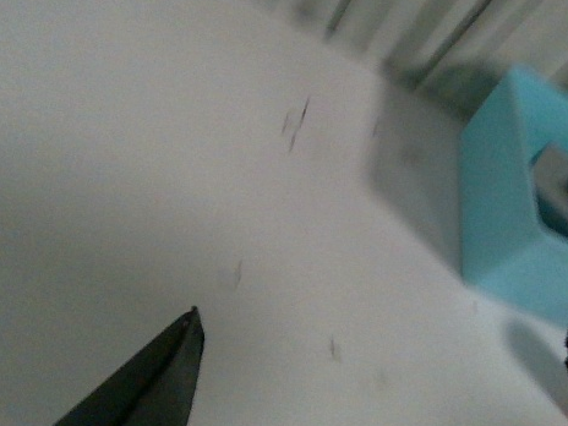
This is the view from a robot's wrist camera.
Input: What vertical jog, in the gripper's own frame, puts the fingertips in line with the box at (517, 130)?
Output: down by 8.8 cm
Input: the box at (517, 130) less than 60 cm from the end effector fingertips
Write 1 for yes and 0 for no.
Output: 1
